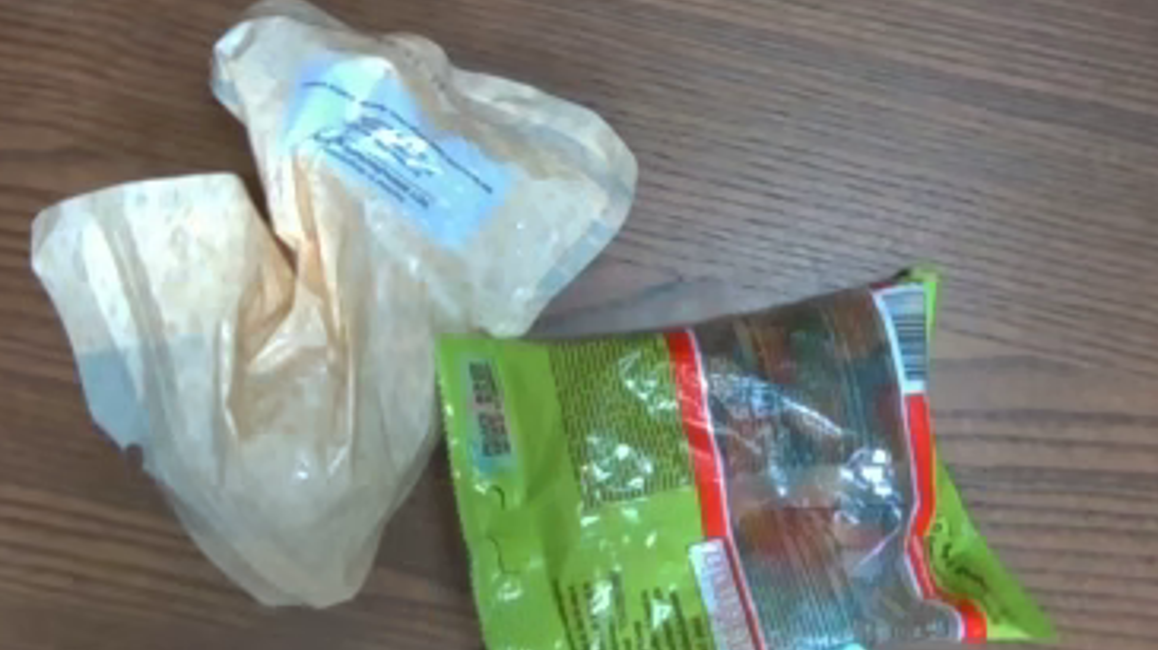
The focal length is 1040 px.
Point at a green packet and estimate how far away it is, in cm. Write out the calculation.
Location: (718, 524)
Endpoints: (470, 560), (938, 460)
Apparent span = sqrt((938 - 470)^2 + (560 - 460)^2) = 479 px
Physical span: about 15.9 cm
Depth = focal length * physical span / apparent span = 1040 * 15.9 / 479 = 34.5 cm
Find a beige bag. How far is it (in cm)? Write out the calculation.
Location: (448, 182)
Endpoints: (150, 470), (447, 58)
Apparent span = sqrt((447 - 150)^2 + (470 - 58)^2) = 508 px
Physical span: about 16.0 cm
Depth = focal length * physical span / apparent span = 1040 * 16.0 / 508 = 32.8 cm
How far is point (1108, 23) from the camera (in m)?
0.365
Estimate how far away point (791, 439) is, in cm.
34.2
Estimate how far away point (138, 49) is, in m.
0.357
